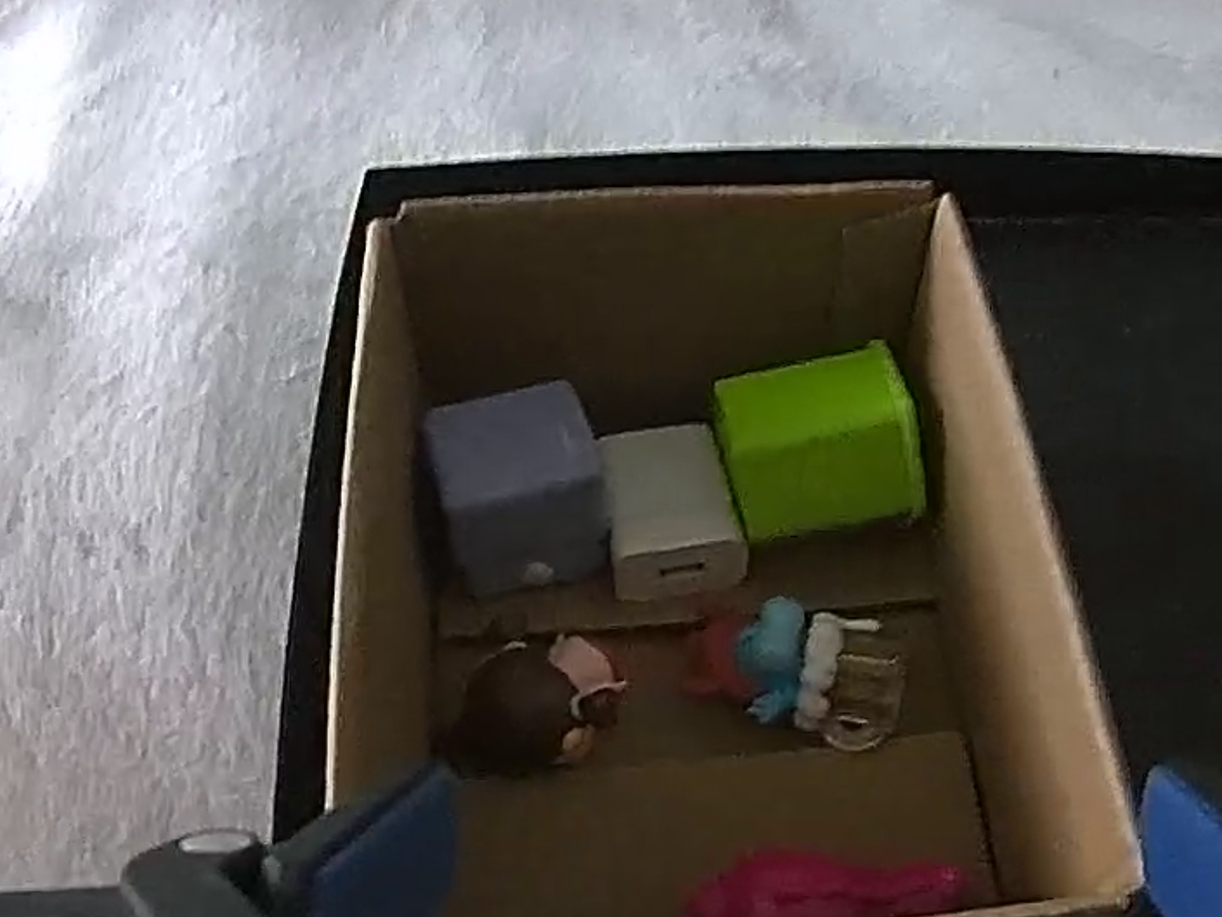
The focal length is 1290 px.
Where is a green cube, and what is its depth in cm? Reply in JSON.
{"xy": [822, 442], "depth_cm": 31.7}
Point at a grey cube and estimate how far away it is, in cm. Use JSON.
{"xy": [508, 484], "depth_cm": 30.3}
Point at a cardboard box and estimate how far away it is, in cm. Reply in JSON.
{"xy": [1042, 630], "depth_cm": 25.4}
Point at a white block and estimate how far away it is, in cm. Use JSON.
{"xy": [668, 508], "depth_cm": 32.7}
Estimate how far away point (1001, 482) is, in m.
0.276
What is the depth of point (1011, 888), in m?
0.275
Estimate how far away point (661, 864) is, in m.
0.287
